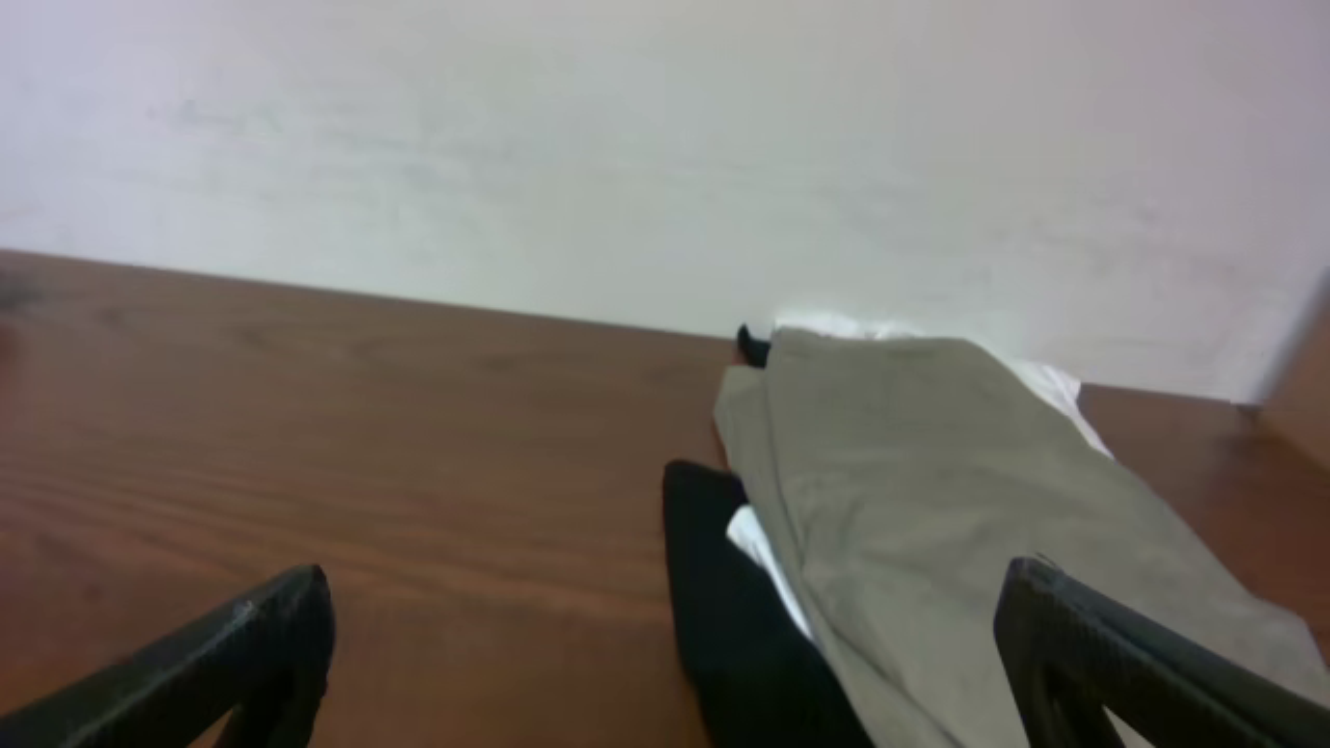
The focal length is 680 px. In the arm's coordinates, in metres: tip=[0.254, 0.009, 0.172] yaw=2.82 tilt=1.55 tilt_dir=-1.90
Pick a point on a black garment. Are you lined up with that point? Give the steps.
Black garment: pixel (774, 703)
Spot straight below the gripper: below the image
Gap right in the image ≈ 0.064 m
Gap up in the image ≈ 0.127 m
Image right, in the arm's axes = (cos(yaw), sin(yaw)) = (cos(2.82), sin(2.82)) = (-0.949, 0.316)
Image up, in the arm's axes = (-sin(yaw), cos(yaw)) = (-0.316, -0.949)
Move = gap right · image right + gap up · image up = 0.064 · (-0.949, 0.316) + 0.127 · (-0.316, -0.949) = (-0.101, -0.100) m
Target = tip + move = (0.254, 0.009) + (-0.101, -0.100) = (0.153, -0.091) m
Length of the move = √((-0.101)² + (-0.100)²) = 0.142 m
Lined up (within 0.02 m)? 0.142 ≥ 0.02, so no
